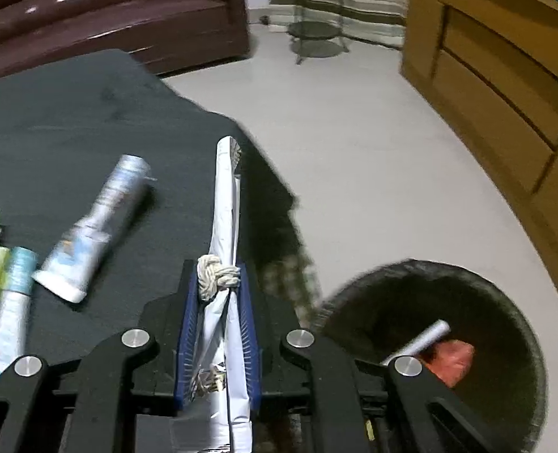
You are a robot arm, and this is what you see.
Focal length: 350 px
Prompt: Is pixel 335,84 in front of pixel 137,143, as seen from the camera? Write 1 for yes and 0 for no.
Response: 0

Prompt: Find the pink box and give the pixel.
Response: I can't see the pink box here.

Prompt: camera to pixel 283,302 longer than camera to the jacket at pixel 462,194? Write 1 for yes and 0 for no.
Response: I can't tell, because I don't see any jacket.

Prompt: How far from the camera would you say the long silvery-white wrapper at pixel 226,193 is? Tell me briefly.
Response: 5.1 inches or so.

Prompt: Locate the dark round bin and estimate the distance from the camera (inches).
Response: 502,302, 10.8 inches

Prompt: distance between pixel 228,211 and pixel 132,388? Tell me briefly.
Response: Roughly 3.0 inches.

